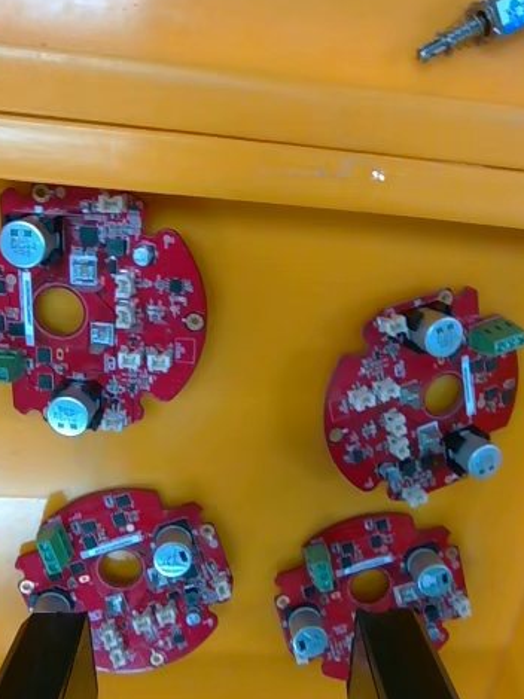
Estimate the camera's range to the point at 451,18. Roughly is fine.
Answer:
About 0.20 meters
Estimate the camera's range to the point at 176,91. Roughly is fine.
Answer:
About 0.14 meters
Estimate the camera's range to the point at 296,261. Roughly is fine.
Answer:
About 0.22 meters
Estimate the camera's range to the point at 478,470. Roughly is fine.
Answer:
About 0.25 meters
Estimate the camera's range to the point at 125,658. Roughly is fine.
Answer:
About 0.26 meters
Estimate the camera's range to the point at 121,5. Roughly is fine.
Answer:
About 0.19 meters
